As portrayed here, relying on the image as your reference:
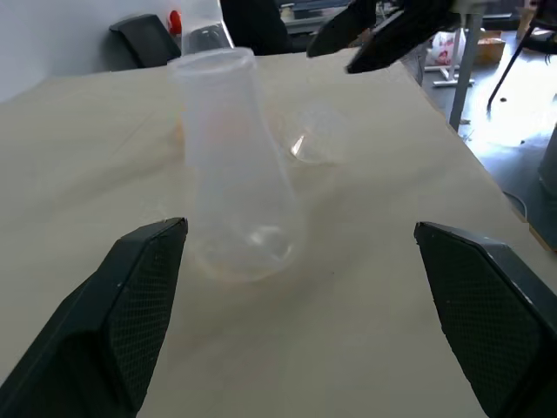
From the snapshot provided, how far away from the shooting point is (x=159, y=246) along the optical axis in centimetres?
7.9

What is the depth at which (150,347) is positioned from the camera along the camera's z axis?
73 millimetres

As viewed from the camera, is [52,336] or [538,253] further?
[538,253]

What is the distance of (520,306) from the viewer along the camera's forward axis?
0.061 meters

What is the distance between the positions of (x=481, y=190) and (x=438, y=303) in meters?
0.249

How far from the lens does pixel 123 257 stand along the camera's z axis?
0.224 feet

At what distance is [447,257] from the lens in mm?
84

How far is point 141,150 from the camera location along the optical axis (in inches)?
17.03

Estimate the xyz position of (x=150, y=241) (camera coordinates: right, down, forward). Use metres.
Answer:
(-0.028, 0.007, 0.074)

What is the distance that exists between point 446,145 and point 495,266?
0.336 meters

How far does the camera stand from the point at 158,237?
7.9 centimetres

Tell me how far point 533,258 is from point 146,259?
253mm

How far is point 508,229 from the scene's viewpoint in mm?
253

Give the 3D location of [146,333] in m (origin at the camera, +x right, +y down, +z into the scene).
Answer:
(-0.027, 0.026, 0.071)

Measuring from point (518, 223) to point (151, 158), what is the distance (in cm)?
36.9

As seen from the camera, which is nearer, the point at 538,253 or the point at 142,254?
the point at 142,254

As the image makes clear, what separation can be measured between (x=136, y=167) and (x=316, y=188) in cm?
21.7

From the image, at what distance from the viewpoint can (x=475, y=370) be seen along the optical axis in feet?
0.237

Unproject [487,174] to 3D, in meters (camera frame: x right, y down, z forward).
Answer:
(0.193, -0.033, 0.313)

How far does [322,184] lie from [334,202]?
31mm
